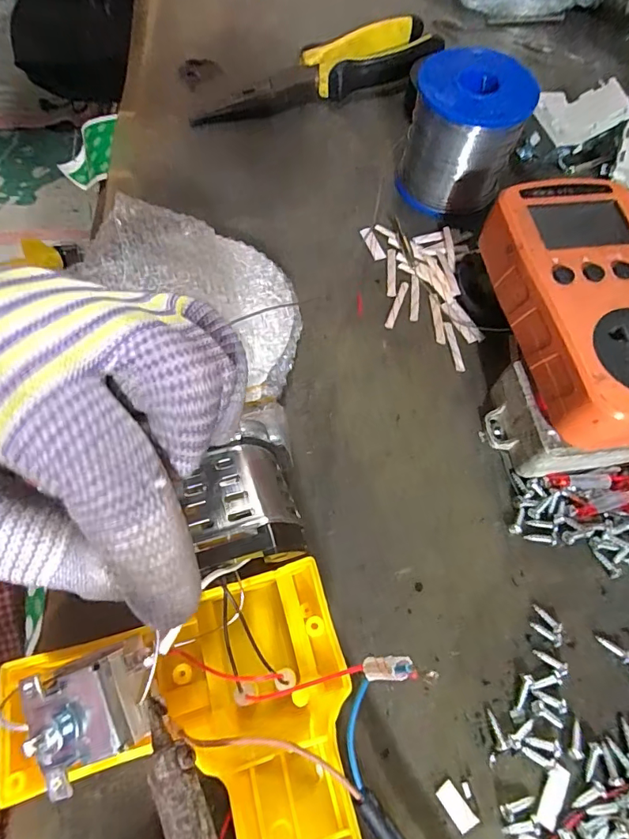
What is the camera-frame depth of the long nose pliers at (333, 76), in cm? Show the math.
Edges: (190, 121), (441, 38)
True size parallel to the image plane ~ 19.2 cm
Size in pixels = sqrt((441 - 190)**2 + (121 - 38)**2) = 264 px
Focal length ~ 460 px
Distance = focal length * true size / size in pixels = 460 * 19.2 / 264 = 33.5 cm
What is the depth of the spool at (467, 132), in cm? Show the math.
Edges: (485, 47), (453, 215)
True size parallel to the image plane ~ 10.4 cm
Size in pixels = sqrt((485 - 453)**2 + (215 - 47)**2) = 171 px
Distance = focal length * true size / size in pixels = 460 * 10.4 / 171 = 28.0 cm
